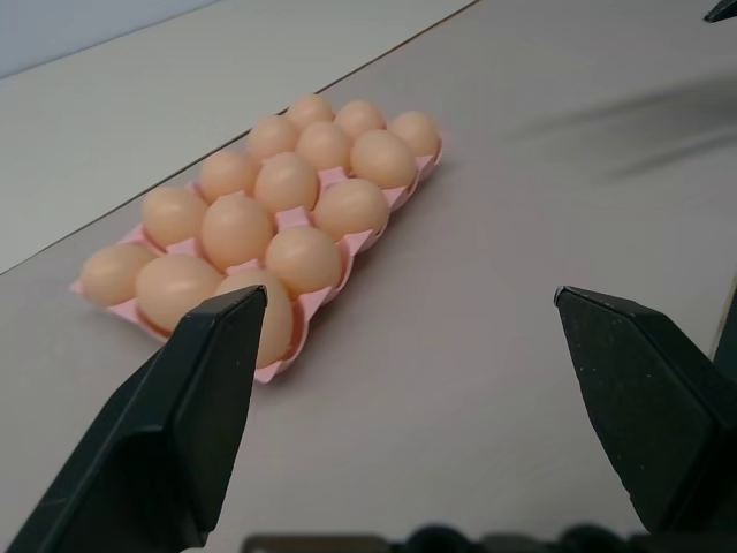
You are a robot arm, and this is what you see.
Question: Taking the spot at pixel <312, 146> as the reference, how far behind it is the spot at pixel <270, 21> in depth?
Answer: 0.306 metres

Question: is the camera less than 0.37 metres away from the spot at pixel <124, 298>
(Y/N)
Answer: Y

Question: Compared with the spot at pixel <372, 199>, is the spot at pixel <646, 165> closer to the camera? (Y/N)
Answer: N

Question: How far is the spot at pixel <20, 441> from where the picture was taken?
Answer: 0.205 metres

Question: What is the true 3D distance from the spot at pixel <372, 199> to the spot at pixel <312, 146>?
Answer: 0.071 metres

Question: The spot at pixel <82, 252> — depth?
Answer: 0.296 metres

